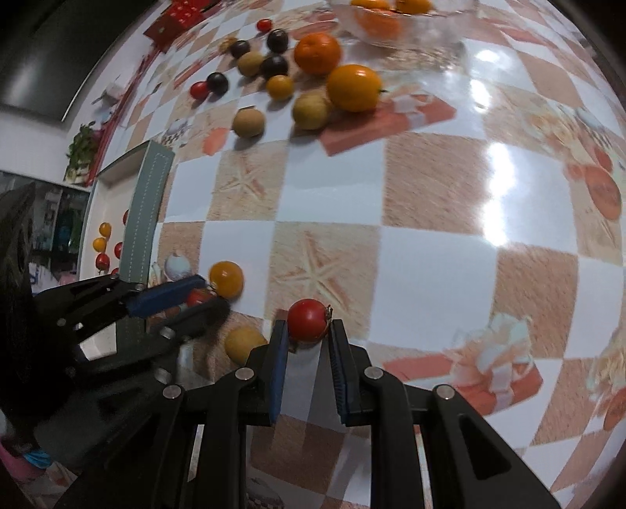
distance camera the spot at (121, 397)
6.9 cm.
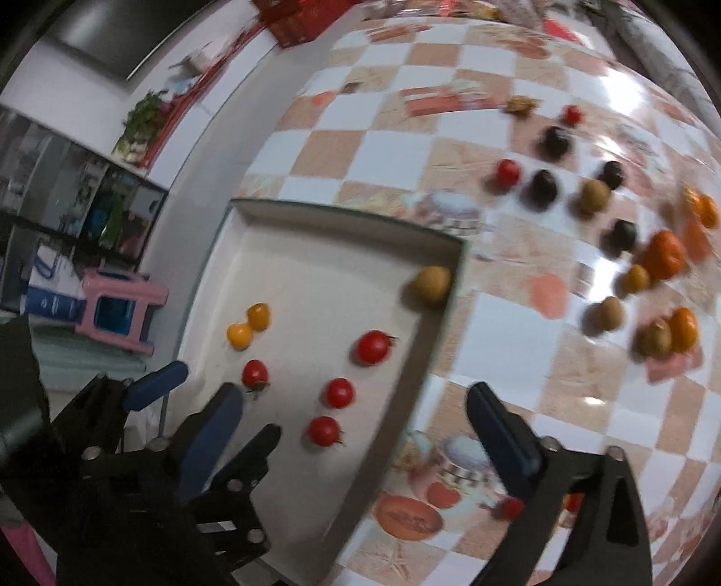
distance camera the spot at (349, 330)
19.8 cm.
